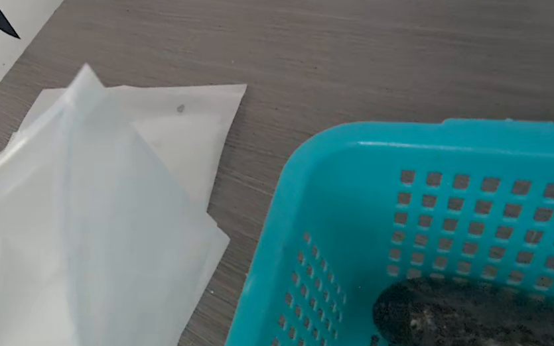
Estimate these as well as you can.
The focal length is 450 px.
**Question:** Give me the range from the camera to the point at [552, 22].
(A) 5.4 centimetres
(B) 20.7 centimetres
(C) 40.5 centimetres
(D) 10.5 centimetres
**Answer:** (C) 40.5 centimetres

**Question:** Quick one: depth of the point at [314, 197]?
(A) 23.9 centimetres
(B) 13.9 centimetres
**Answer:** (A) 23.9 centimetres

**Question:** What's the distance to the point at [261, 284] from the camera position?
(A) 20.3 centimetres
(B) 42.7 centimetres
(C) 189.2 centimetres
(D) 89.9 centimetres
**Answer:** (A) 20.3 centimetres

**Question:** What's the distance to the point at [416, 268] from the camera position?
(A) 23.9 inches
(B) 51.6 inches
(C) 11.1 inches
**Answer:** (C) 11.1 inches

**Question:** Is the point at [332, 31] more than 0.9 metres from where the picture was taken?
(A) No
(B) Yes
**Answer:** (A) No

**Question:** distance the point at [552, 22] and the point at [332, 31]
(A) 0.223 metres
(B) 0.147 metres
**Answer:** (B) 0.147 metres

